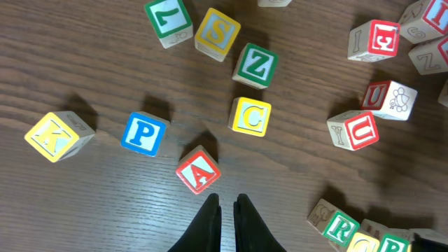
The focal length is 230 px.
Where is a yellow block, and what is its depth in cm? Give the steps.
Location: (52, 137)
Endpoints: (37, 123), (66, 152)
Span in pixels = √((66 - 37)² + (152 - 123)²) = 41 px
True span ≈ 3.1 cm
Distance = focal length · true span / span in pixels = 230 · 3.1 / 41 = 17.4 cm
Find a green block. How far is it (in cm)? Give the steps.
Location: (343, 227)
Endpoints: (329, 222), (353, 236)
Span in pixels = √((353 - 329)² + (236 - 222)²) = 28 px
True span ≈ 2.7 cm
Distance = focal length · true span / span in pixels = 230 · 2.7 / 28 = 22.2 cm
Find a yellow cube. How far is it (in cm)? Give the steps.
Location: (250, 110)
Endpoints: (232, 112), (268, 120)
Span in pixels = √((268 - 232)² + (120 - 112)²) = 37 px
True span ≈ 3.3 cm
Distance = focal length · true span / span in pixels = 230 · 3.3 / 37 = 20.5 cm
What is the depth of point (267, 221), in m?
0.240
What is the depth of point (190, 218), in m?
0.230
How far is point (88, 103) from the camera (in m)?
0.209
